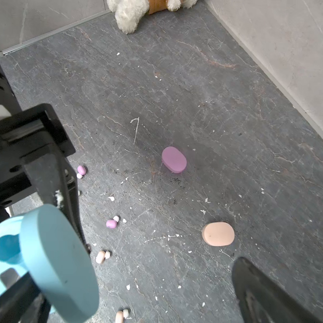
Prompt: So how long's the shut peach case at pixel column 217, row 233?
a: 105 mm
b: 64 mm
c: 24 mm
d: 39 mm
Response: b

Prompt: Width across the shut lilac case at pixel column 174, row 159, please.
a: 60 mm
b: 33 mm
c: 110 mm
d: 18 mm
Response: a

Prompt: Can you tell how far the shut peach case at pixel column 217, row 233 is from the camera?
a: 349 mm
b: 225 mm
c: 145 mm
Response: a

